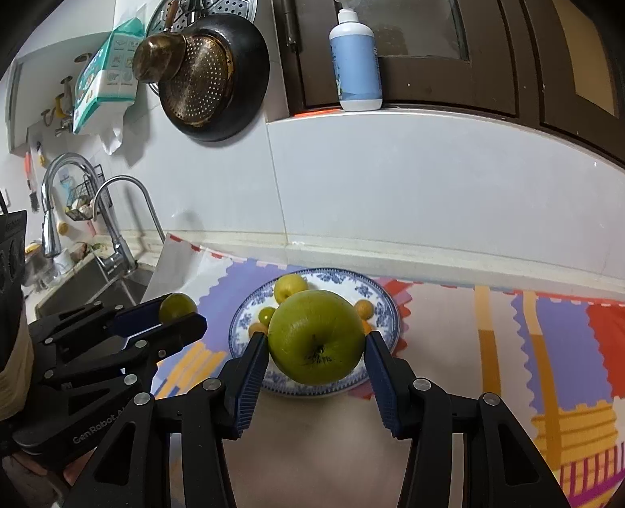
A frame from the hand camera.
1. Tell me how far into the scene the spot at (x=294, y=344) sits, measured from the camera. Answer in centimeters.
Roughly 10.4 centimeters
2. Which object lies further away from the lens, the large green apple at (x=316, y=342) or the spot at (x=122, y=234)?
The spot at (x=122, y=234)
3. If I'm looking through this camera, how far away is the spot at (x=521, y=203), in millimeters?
Roughly 238 millimeters
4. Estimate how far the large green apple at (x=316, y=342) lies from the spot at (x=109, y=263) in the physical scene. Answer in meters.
Roughly 0.674 meters
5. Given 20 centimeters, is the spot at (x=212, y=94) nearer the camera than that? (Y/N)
N
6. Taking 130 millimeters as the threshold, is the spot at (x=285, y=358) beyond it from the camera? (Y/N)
N
